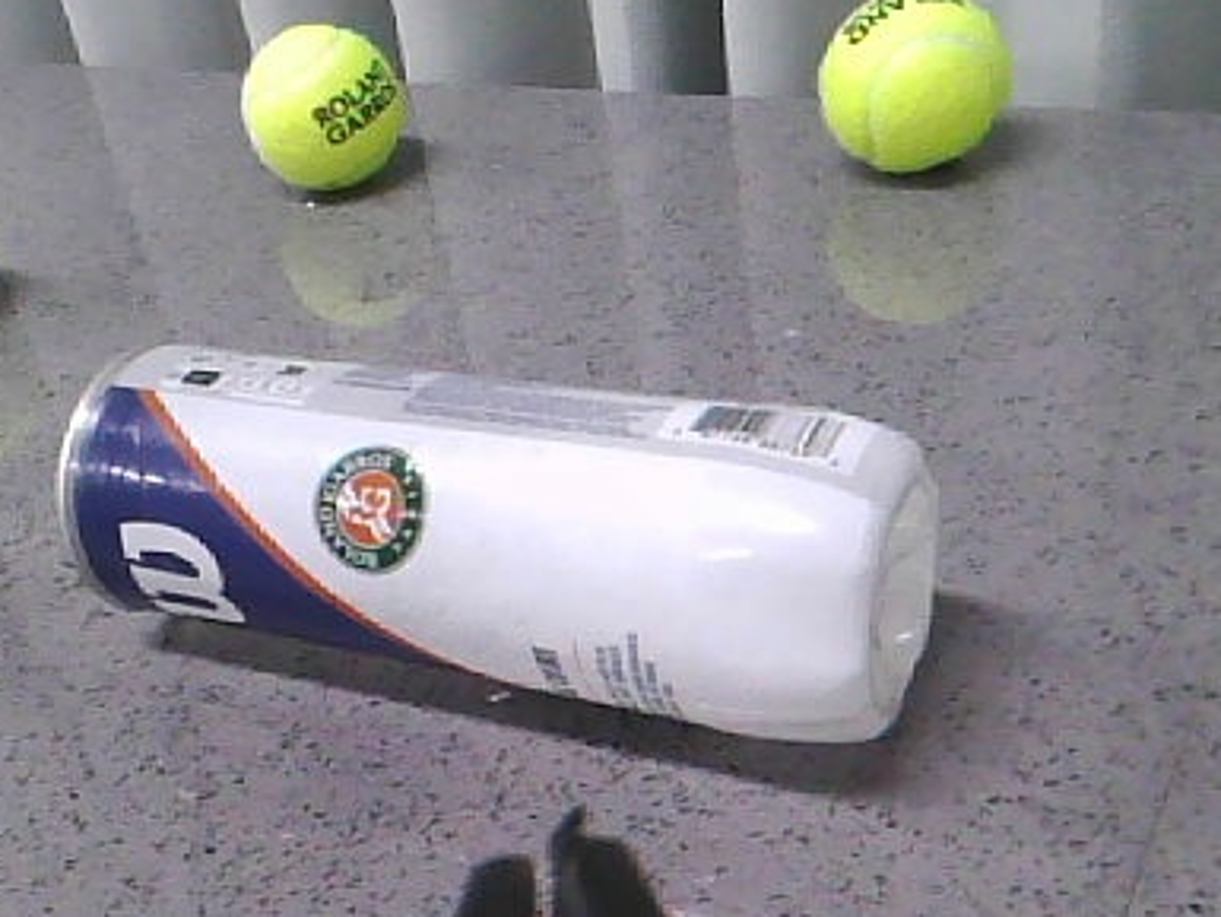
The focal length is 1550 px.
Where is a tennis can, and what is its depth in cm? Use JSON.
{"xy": [702, 560], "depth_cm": 30.7}
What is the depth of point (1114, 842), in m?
0.307
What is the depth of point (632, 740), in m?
0.354
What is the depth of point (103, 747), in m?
0.385
